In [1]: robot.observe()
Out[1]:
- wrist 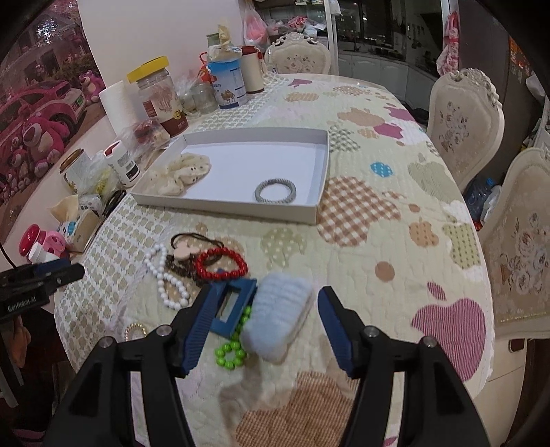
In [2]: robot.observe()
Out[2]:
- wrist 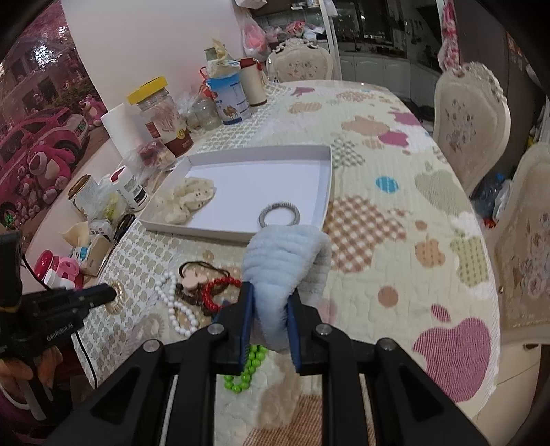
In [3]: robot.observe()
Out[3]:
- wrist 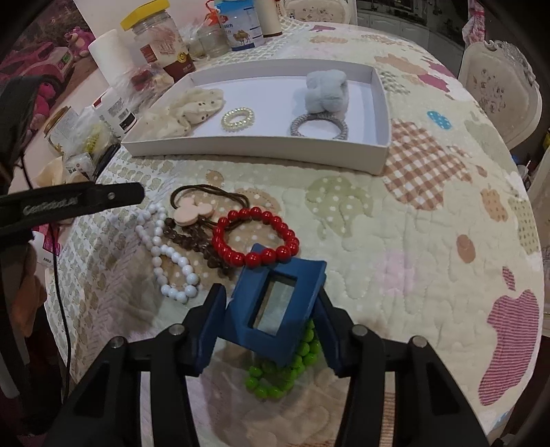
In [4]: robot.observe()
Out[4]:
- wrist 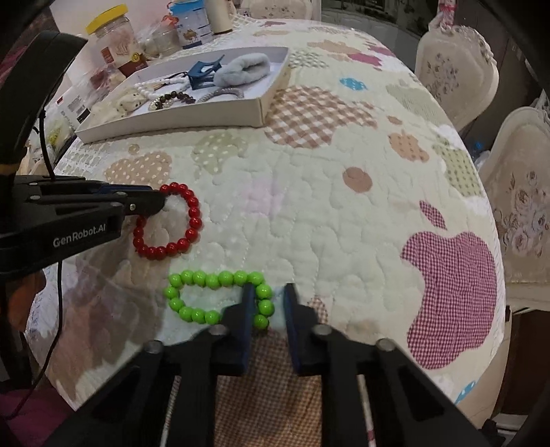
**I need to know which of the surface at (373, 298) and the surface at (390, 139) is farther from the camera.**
The surface at (390, 139).

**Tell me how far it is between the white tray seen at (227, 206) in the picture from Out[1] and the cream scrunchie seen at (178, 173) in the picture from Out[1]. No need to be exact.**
Approximately 13 centimetres.

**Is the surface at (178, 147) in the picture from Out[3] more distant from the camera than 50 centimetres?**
Nope.

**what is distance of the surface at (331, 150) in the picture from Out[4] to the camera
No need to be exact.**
Approximately 17 centimetres.

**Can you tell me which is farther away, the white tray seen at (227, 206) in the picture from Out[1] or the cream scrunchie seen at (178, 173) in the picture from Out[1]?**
The cream scrunchie.

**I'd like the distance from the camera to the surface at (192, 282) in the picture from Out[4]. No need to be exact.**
Approximately 13 centimetres.

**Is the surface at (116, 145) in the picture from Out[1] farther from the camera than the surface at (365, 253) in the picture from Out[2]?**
Yep.

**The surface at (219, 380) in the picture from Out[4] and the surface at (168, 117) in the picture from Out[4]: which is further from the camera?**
The surface at (168, 117) in the picture from Out[4].

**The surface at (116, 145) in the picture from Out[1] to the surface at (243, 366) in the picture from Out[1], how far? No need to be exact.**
Approximately 47 centimetres.

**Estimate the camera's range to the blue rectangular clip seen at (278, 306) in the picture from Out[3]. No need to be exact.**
Approximately 12 centimetres.

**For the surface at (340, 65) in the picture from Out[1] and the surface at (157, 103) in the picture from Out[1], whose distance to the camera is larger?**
The surface at (340, 65) in the picture from Out[1].

